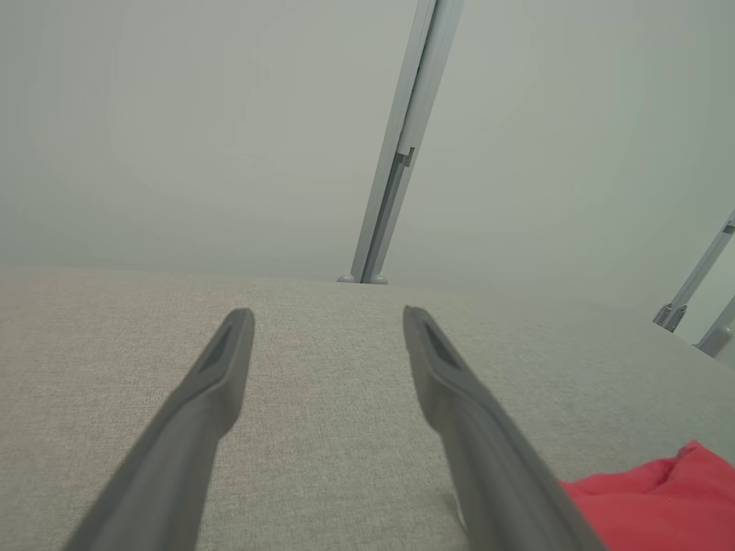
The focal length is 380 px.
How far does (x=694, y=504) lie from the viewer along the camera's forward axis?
0.205 m

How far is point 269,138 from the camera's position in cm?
60.3

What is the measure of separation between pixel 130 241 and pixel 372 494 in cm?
59.2

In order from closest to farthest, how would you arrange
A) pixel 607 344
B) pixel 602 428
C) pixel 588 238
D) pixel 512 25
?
pixel 602 428, pixel 607 344, pixel 512 25, pixel 588 238

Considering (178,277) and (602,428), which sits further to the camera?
(178,277)

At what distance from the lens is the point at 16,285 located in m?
0.295

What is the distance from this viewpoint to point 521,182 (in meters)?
0.812

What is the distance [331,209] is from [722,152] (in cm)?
95.6

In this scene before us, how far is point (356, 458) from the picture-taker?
223 mm

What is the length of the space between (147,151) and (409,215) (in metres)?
0.483

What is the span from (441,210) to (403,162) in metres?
0.137

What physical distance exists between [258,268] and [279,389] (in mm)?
482

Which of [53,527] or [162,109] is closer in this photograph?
[53,527]

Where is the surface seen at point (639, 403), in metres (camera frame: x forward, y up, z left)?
(0.357, -0.115, -0.242)

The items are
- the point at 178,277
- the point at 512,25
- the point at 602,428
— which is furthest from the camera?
the point at 512,25

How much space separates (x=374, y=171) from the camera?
2.280 ft

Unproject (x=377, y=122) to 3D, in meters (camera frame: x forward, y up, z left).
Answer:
(0.652, 0.264, -0.016)

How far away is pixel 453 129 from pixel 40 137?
0.669 metres

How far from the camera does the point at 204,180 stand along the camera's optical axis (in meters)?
0.600

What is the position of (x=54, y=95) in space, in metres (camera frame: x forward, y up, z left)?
(0.472, 0.251, 0.432)

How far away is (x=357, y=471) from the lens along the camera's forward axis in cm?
21.6

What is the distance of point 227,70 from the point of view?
535mm

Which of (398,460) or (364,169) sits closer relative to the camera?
(398,460)
